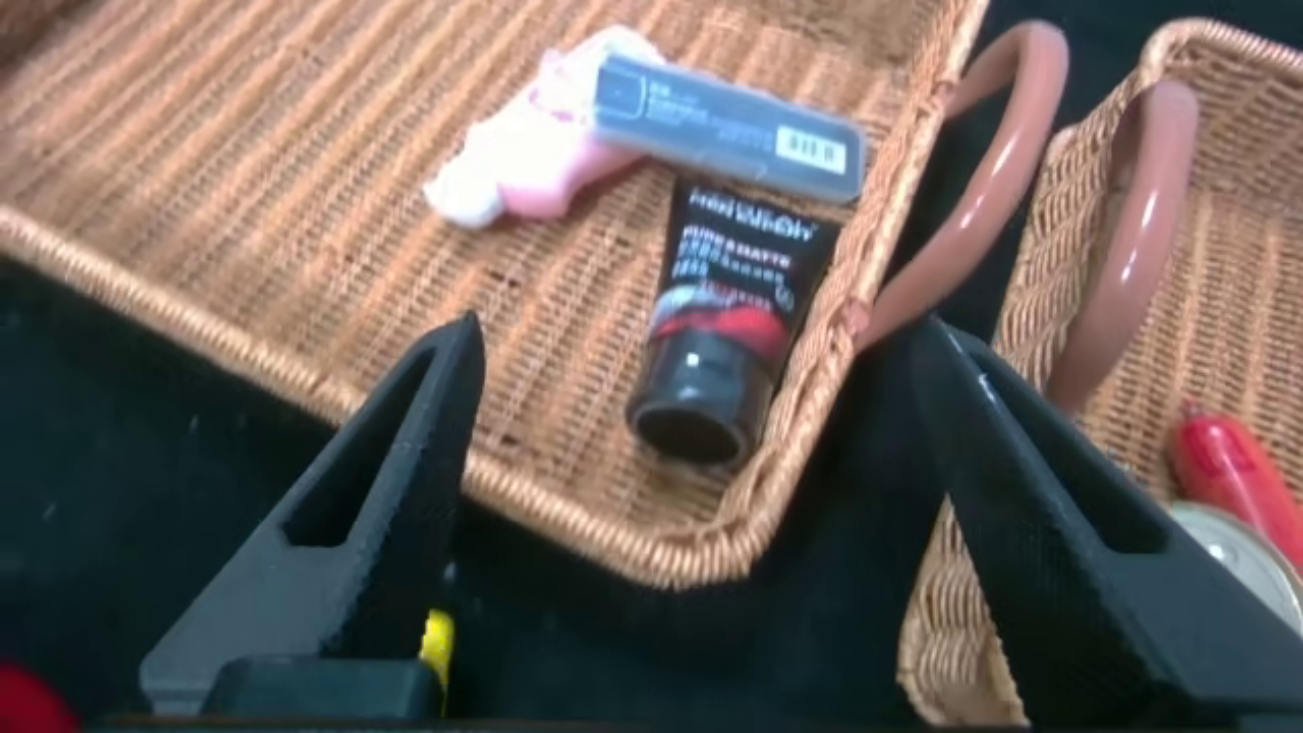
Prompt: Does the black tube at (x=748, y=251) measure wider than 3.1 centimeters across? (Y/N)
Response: Y.

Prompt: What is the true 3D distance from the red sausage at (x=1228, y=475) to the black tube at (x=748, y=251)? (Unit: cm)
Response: 19.8 centimeters.

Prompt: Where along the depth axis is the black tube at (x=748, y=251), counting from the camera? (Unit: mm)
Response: 262 millimeters.

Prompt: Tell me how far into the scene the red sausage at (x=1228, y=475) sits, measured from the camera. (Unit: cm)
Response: 24.5 centimeters.

